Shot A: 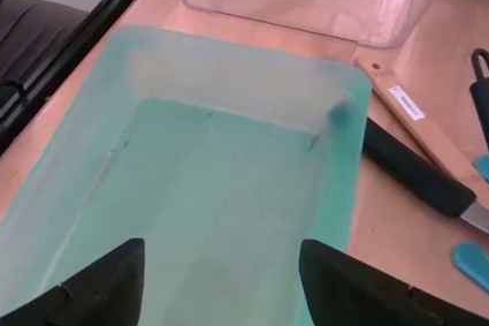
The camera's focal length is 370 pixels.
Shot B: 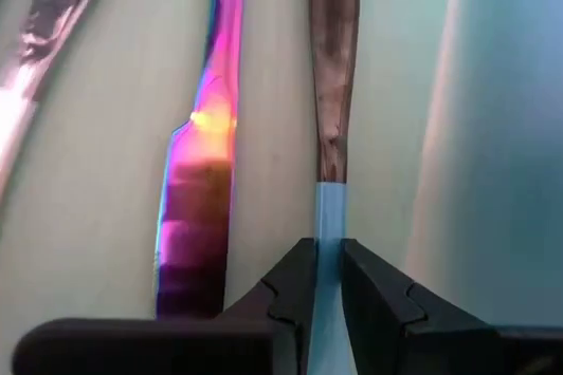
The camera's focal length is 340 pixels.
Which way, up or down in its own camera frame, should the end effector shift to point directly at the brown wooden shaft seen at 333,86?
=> up
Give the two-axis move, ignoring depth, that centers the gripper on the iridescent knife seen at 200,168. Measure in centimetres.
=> left 3.7 centimetres and up 2.8 centimetres
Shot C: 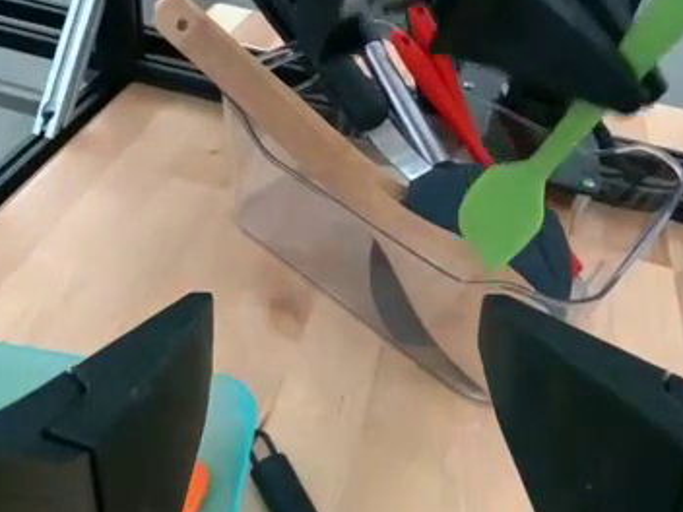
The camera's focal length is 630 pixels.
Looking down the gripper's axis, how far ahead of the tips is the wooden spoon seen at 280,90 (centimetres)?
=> approx. 27.1 centimetres
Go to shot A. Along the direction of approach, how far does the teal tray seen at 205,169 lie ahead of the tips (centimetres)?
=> approx. 19.1 centimetres
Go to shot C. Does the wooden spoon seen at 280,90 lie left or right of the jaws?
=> left
